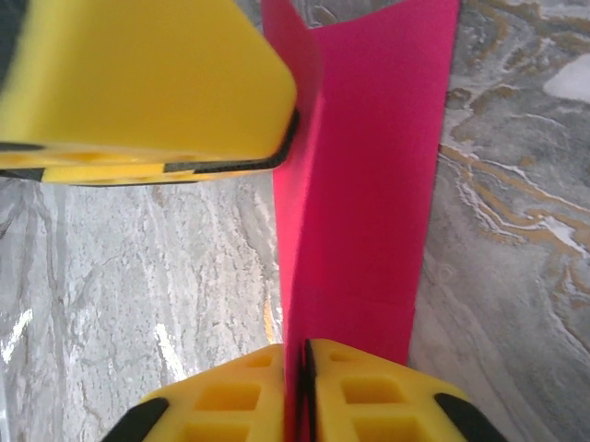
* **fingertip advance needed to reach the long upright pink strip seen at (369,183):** 0.033 m
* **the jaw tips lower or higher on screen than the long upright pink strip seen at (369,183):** lower
